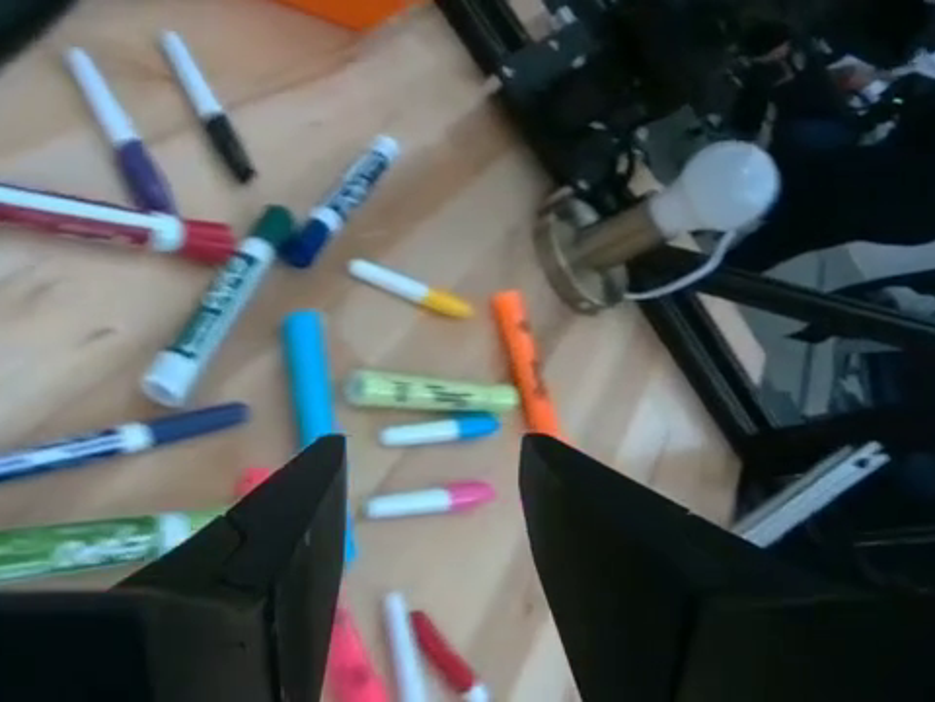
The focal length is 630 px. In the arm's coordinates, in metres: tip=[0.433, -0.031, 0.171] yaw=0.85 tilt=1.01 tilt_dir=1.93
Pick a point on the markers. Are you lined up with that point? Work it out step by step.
Markers: pixel (223, 303)
Going straight down, the gripper lands at: (124, 588)
Error right in the picture ≈ 0.013 m
Error up in the picture ≈ 0.120 m
Picture right, in the arm's axes = (cos(yaw), sin(yaw)) = (cos(0.85), sin(0.85)) = (0.660, 0.751)
Picture up, in the arm's axes = (-sin(yaw), cos(yaw)) = (-0.751, 0.660)
Move = error right × picture right + error up × picture up = 0.013 × (0.660, 0.751) + 0.120 × (-0.751, 0.660) = (-0.082, 0.089) m
Goal = tip + move = (0.433, -0.031) + (-0.082, 0.089) = (0.351, 0.058) m
Distance to move = √((-0.082)² + 0.089²) = 0.121 m
Lined up (within 0.02 m)? 0.121 ≥ 0.02, so no
